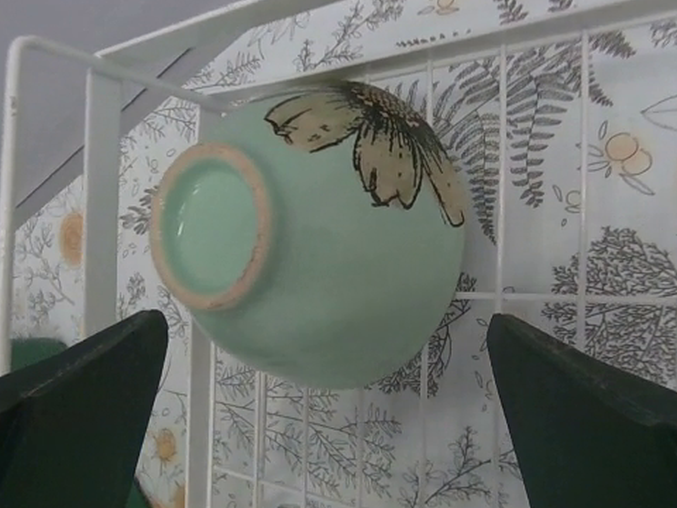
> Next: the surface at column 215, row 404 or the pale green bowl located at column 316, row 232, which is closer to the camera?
the pale green bowl located at column 316, row 232
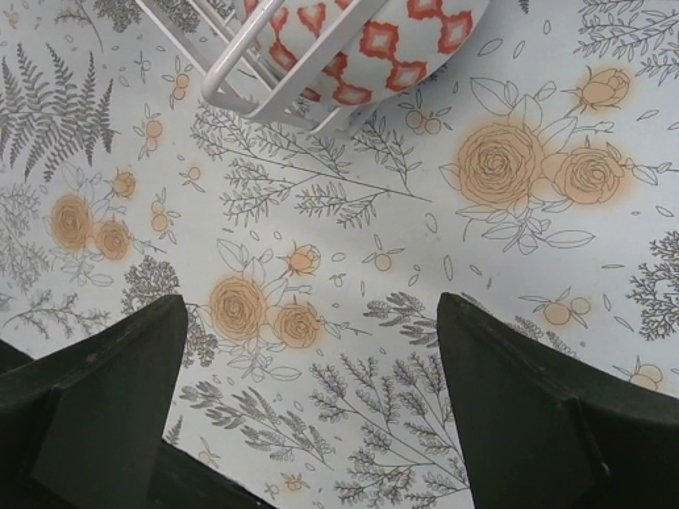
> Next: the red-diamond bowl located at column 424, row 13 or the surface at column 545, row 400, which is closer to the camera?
the surface at column 545, row 400
